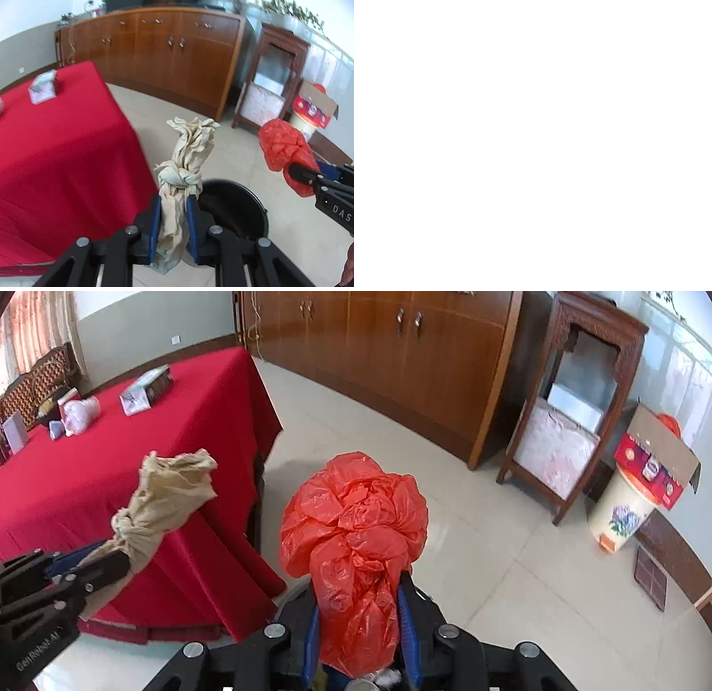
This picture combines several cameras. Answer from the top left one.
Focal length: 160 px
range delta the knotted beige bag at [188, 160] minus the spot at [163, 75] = -0.991 m.
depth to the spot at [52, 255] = 0.231 m.
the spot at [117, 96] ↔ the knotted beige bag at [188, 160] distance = 1.308 m.
